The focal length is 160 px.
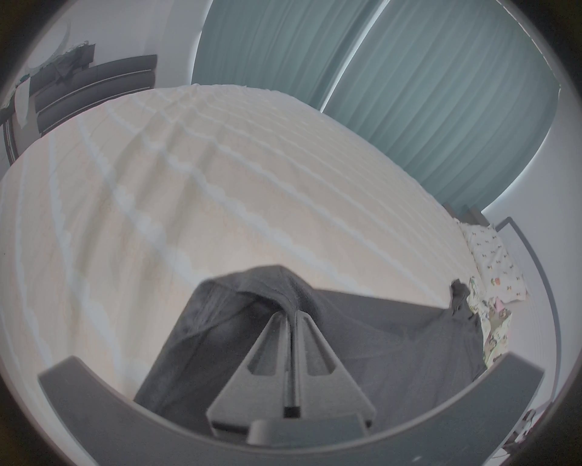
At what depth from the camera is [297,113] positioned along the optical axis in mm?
544

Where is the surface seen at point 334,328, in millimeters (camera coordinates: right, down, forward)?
(36, 78, 113)

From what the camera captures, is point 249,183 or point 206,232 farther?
point 249,183

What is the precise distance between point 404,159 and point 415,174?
0.170 metres

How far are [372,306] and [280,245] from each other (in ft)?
0.367

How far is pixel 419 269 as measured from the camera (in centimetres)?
23.5

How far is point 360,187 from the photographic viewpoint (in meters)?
0.313

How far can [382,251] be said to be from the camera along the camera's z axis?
0.699 feet

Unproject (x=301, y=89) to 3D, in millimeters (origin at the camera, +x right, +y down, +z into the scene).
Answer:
(88, -1165, 1006)

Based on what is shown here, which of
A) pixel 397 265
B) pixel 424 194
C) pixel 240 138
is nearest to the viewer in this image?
pixel 397 265

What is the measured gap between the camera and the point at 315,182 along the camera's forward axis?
0.246m

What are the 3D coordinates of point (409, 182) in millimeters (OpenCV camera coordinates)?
(627, -267, 687)

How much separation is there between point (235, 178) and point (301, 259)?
0.121 metres

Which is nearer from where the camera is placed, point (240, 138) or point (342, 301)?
point (342, 301)

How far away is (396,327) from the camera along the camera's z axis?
5.33 inches

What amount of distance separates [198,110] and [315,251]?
37.6 centimetres

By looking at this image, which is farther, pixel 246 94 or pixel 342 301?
pixel 246 94

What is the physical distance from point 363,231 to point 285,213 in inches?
4.87

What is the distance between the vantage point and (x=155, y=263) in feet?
0.305

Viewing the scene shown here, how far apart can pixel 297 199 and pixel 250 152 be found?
0.112 metres

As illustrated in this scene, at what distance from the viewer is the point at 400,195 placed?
17.45 inches

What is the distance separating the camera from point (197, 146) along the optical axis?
186mm

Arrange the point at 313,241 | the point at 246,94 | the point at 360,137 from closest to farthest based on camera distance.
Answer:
the point at 313,241 → the point at 246,94 → the point at 360,137
